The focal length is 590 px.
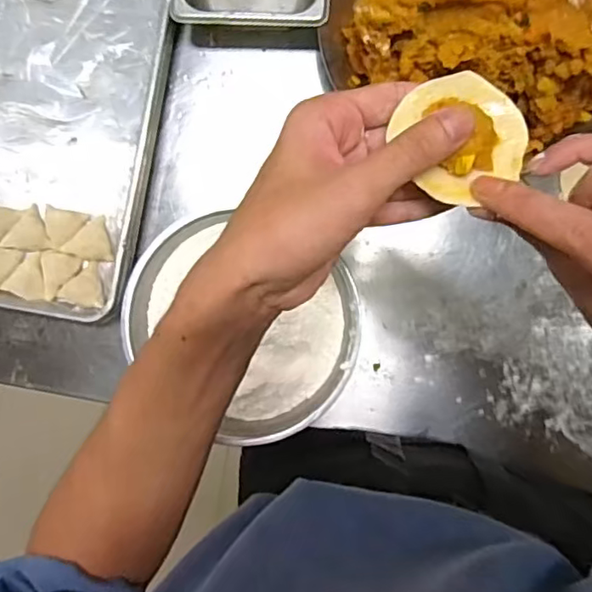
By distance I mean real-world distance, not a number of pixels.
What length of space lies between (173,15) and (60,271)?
0.976ft

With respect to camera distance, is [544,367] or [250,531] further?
[544,367]

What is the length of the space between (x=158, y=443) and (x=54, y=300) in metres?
0.35

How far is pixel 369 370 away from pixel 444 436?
0.10 m

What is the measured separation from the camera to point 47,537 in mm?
351

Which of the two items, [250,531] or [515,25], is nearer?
[250,531]

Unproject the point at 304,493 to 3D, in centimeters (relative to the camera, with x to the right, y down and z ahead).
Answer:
(0.3, 12.4, 38.8)

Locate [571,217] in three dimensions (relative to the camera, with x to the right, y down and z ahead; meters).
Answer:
(0.116, -0.036, 0.262)

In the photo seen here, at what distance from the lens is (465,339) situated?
655mm

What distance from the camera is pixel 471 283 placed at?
651 millimetres

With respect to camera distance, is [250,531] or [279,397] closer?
[250,531]

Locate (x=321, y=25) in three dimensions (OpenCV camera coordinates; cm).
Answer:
(2.4, -28.0, 58.1)

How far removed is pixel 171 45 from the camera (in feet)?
2.02

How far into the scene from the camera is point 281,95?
0.66 metres

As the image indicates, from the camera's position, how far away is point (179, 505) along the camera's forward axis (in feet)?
1.21

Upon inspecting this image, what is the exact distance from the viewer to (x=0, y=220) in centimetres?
61.1

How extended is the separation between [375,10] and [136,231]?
1.069ft

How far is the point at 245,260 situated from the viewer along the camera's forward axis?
271mm

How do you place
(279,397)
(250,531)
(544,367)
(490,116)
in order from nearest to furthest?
(490,116) → (250,531) → (279,397) → (544,367)

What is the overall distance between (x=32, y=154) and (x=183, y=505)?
45.8 cm

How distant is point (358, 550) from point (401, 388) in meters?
0.32

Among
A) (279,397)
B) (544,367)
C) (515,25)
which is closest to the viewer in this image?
(515,25)

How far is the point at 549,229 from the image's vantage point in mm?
266
